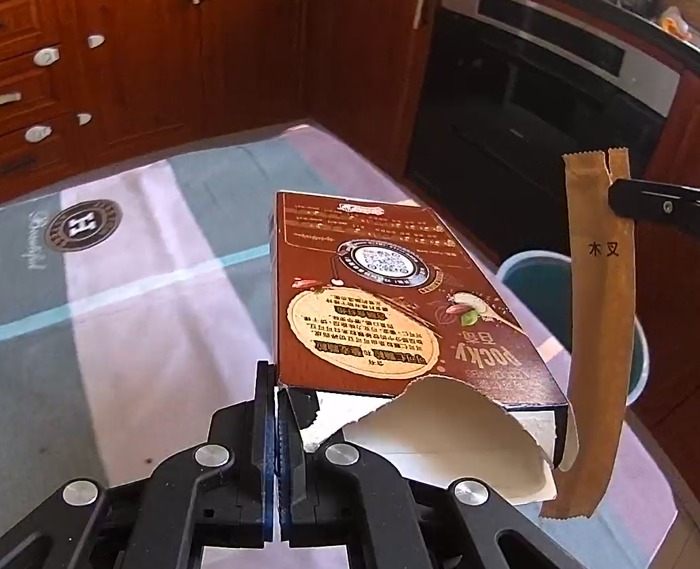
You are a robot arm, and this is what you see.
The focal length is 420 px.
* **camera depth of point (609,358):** 7.1 inches
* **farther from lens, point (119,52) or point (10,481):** Point (119,52)
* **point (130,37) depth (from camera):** 34.7 inches
